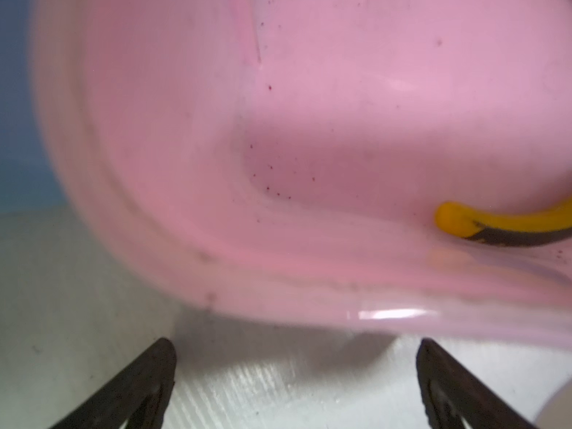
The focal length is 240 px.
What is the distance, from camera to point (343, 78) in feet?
0.296

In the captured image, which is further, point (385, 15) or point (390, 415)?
point (390, 415)

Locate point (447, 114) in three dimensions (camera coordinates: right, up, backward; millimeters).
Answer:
(64, 37, -93)

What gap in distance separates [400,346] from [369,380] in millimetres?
20

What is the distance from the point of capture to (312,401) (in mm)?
106

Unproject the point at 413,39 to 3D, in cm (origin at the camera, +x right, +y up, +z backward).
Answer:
(4.8, 6.1, -8.9)

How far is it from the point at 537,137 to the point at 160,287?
0.162 m

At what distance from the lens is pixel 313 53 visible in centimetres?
8.8

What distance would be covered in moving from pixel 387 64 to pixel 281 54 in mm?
40

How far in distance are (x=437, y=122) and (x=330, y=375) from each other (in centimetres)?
10.8

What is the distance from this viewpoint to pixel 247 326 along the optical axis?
102 mm

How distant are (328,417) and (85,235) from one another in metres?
0.121

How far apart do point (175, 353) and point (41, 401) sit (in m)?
0.053

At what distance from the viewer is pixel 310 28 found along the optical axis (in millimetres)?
87

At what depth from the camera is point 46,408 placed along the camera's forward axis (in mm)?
99

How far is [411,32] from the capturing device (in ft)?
0.289

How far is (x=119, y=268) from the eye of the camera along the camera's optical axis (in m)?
0.097

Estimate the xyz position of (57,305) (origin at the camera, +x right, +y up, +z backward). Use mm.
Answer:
(-86, -32, -96)

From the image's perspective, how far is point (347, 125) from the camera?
0.306 ft

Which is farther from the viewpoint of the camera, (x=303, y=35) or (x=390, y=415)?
(x=390, y=415)
